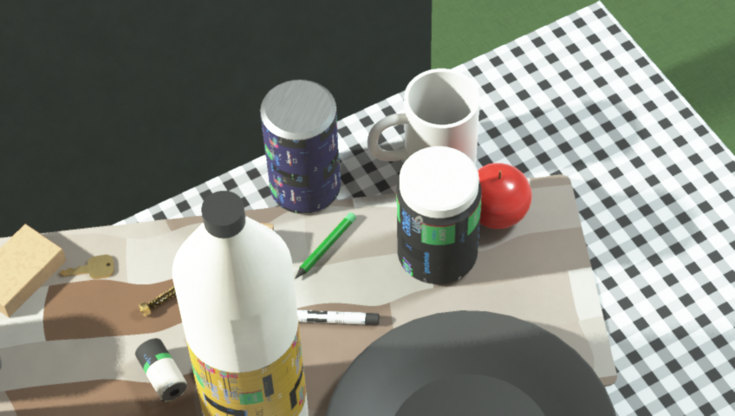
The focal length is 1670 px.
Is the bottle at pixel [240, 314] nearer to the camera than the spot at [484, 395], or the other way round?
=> the bottle at pixel [240, 314]
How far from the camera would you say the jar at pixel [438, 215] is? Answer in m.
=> ~1.40 m
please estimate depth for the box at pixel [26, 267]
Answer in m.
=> ~1.48 m
